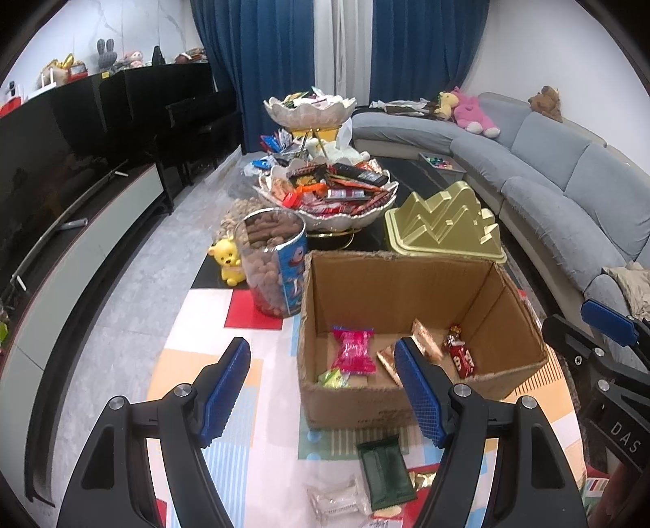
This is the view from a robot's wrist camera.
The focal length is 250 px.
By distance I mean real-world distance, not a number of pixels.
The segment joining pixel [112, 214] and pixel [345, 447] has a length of 137.7 cm.
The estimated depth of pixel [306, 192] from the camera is 44.2 cm.
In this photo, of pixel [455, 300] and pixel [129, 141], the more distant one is pixel [129, 141].
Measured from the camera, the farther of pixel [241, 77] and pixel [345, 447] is pixel [241, 77].
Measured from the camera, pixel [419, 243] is 33.7 cm away.
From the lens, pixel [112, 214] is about 90.7 cm away.
